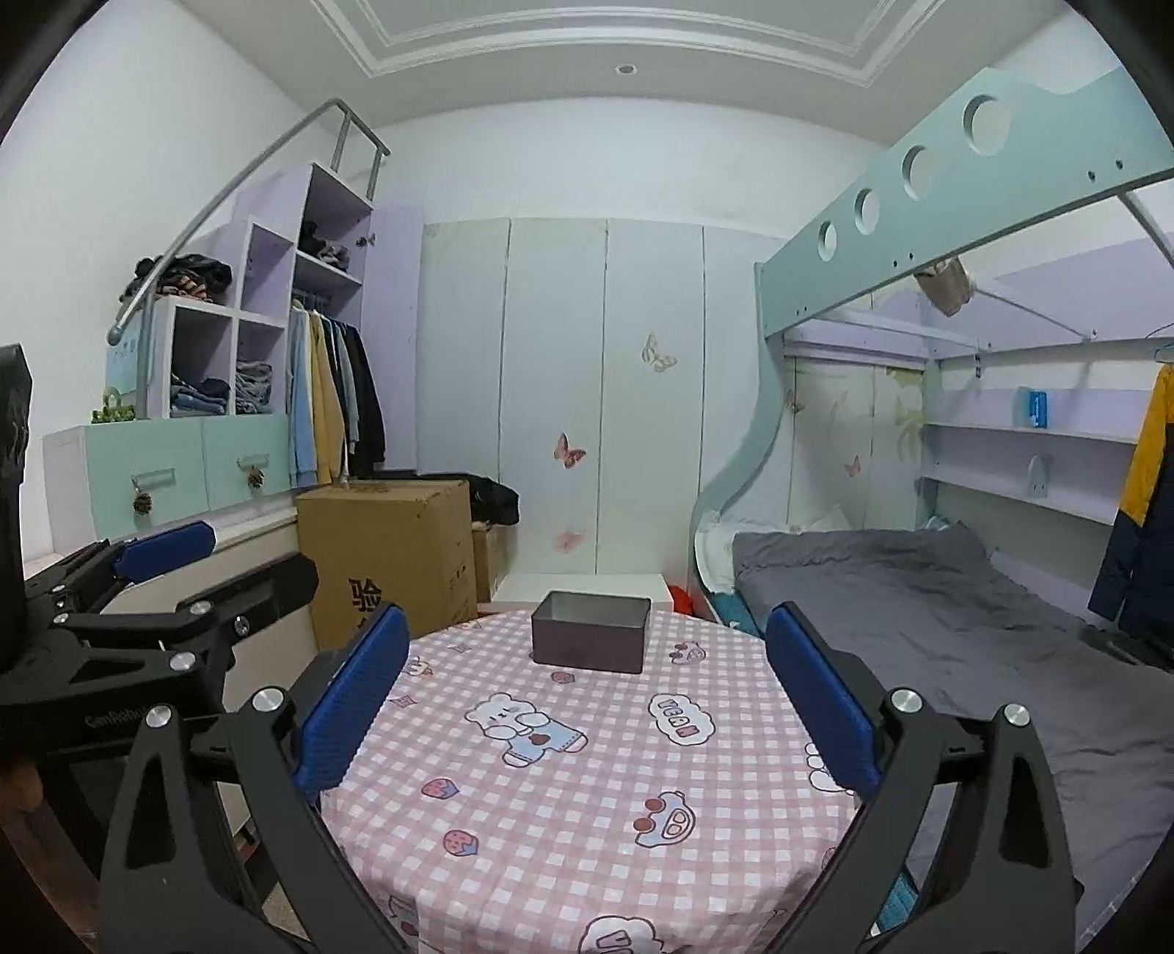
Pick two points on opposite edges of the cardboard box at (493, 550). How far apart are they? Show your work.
True size ≈ 24.6 cm
Edges: (493, 525), (493, 595)
Size in pixels = 595 − 525 = 70 px
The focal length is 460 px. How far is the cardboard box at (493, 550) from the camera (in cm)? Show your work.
Distance from the camera = focal length × true size / size in pixels = 460 × 24.6 / 70 = 161.7 cm
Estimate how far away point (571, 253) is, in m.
1.648
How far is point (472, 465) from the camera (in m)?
1.756
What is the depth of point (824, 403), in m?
1.674
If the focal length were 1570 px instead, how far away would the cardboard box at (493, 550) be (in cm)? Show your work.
Distance from the camera = focal length × true size / size in pixels = 1570 × 24.6 / 70 = 551.7 cm
